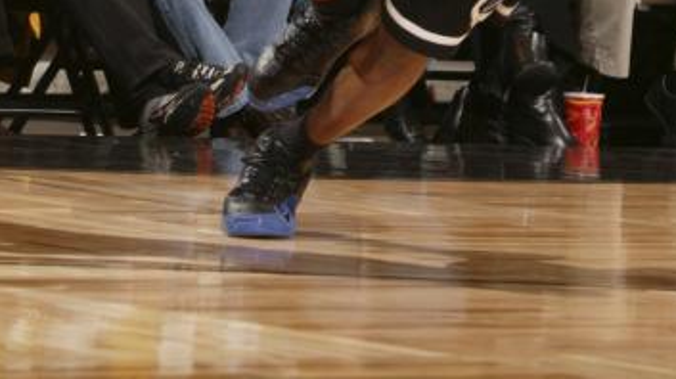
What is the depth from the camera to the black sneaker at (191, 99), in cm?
1593.0
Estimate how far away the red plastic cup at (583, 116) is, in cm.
1782.8
